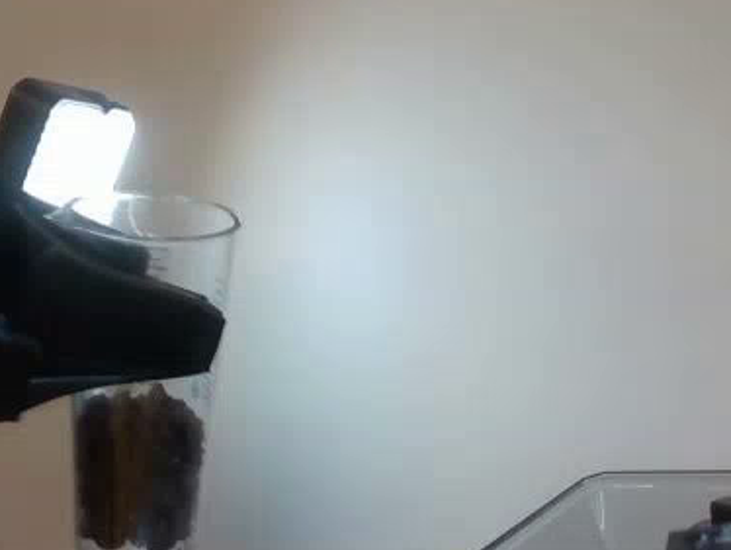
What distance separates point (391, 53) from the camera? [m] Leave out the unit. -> 1.31
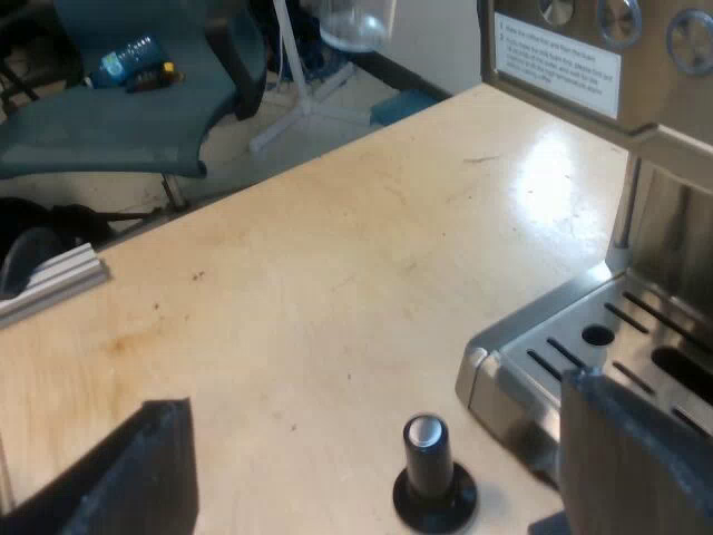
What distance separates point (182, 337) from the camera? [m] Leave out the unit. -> 0.55
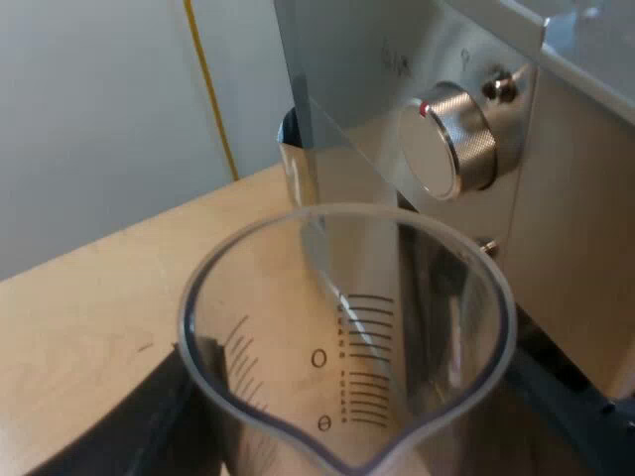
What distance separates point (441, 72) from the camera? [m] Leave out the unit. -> 0.20
